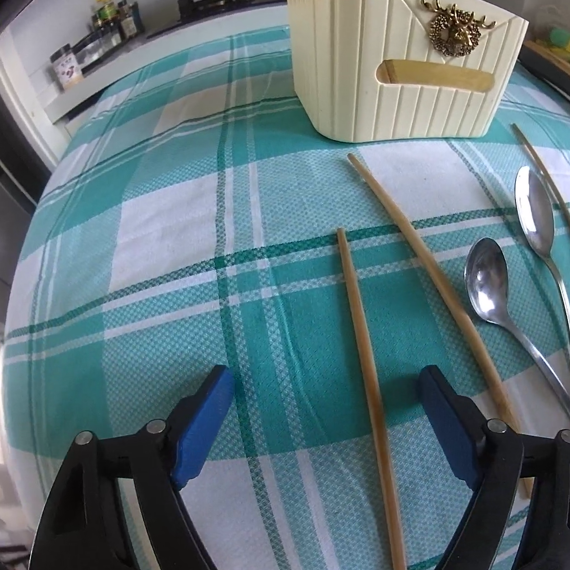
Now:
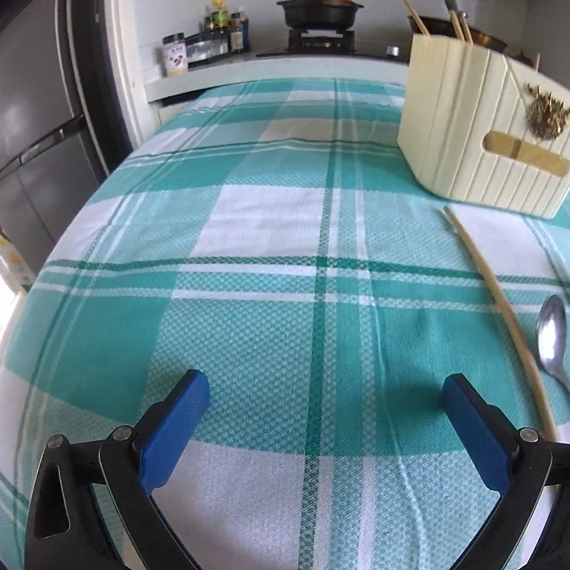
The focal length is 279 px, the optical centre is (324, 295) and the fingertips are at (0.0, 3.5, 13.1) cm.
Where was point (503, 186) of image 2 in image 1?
[414, 114]
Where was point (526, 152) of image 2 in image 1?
[435, 74]
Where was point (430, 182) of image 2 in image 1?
[330, 130]
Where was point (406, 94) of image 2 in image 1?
[292, 37]
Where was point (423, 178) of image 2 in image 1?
[322, 127]
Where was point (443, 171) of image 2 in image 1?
[340, 115]
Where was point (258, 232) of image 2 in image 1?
[160, 245]
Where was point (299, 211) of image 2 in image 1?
[194, 207]
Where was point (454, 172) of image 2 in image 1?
[351, 114]
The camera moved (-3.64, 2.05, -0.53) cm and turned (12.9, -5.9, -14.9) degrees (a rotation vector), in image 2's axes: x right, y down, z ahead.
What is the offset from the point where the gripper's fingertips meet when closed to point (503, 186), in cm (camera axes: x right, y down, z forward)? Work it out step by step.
In image 1: (414, 114)
Lens distortion: too large to triangulate
Estimated depth ≈ 17.7 cm
Right of the camera ≈ 14.2 cm
Down from the camera ≈ -8.8 cm
Offset = (right, down, depth) - fingertips = (14.2, -8.8, 17.7) - (0.0, 3.5, 13.1) = (14.2, -12.3, 4.6) cm
Between the fingers? no
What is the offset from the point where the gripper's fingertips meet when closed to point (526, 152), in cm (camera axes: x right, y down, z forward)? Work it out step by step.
In image 1: (435, 74)
Lens distortion: large, but it mostly cancels out here
With the camera's turn undone = (435, 74) rotated by (-12.9, 5.9, 14.9) degrees = (495, 188)
Parallax in y = 188 - 152 = 36 px
Pixels from centre = 188 - 295 = -107 px
Depth = (focal length * move down - pixels from centre * move ahead) / parallax = (279 * 2.05 - (-107) * (-0.53)) / 36 = (571.95 - 56.71) / 36 = 515.24 / 36 = 14.3 cm
Right of the camera ≈ 14.6 cm
Down from the camera ≈ -10.4 cm
Offset = (right, down, depth) - fingertips = (14.6, -10.4, 14.3) - (0.0, 3.5, 13.1) = (14.6, -13.9, 1.2) cm
Between the fingers? no
